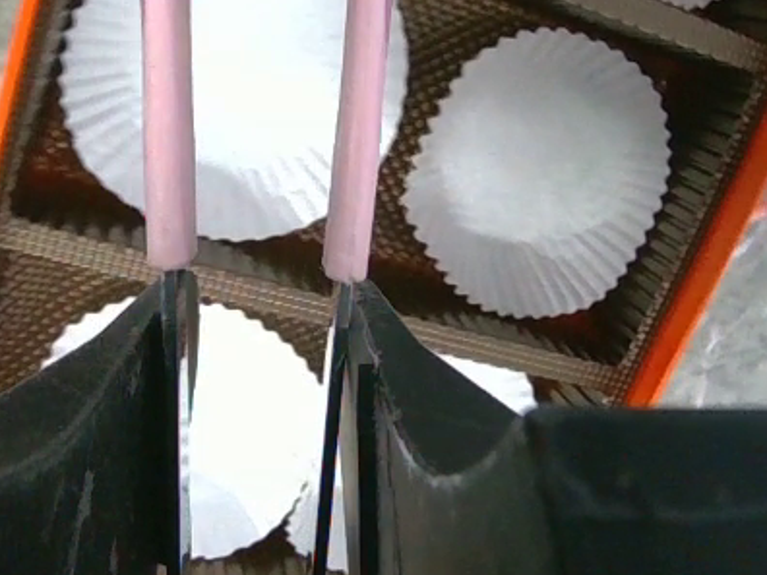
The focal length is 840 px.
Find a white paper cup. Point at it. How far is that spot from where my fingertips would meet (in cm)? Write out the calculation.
Where the fingertips would meet: at (269, 291), depth ≈ 14.9 cm
White paper cup: at (541, 165), depth ≈ 25.1 cm
Ahead = object depth − fingertip depth = 25.1 − 14.9 = 10.2 cm
Right of the fingertips ≈ 7.7 cm
Down from the fingertips ≈ -2.5 cm
Total distance = √(ahead² + right² + down²) = √(10.2² + 7.7² + (-2.5)²) = 13.0 cm
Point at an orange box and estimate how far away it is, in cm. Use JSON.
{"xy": [735, 59], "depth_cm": 23.1}
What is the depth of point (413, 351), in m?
0.106
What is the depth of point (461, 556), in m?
0.048
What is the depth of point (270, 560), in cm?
27.9
